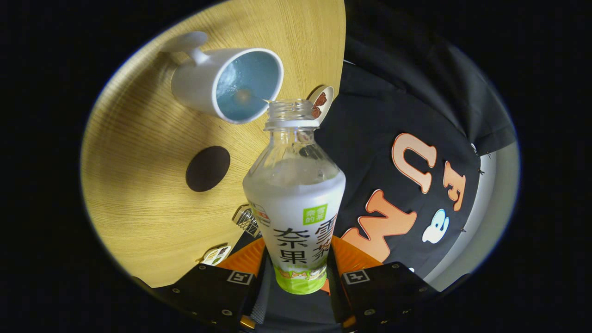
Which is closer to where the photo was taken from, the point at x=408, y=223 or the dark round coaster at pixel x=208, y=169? The dark round coaster at pixel x=208, y=169
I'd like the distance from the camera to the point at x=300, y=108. 7.4 centimetres
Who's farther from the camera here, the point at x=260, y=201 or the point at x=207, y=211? The point at x=207, y=211
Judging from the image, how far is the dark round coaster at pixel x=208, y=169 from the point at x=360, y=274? 26.5 centimetres
